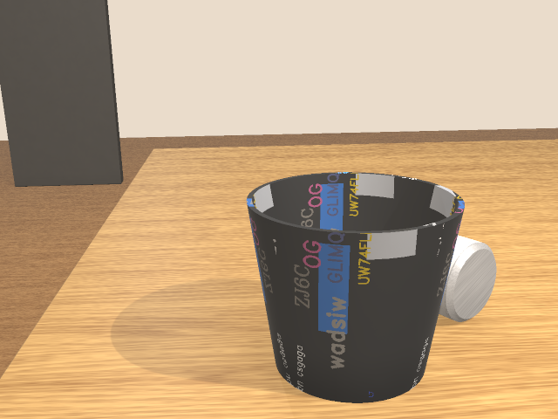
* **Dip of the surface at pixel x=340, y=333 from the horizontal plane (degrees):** 82
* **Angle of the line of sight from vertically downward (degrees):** 73
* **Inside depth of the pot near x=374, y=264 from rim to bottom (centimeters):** 11.6
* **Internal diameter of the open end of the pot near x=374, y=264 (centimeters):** 13.5
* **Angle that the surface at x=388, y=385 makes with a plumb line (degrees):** 8
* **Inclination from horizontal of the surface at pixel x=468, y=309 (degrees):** 90
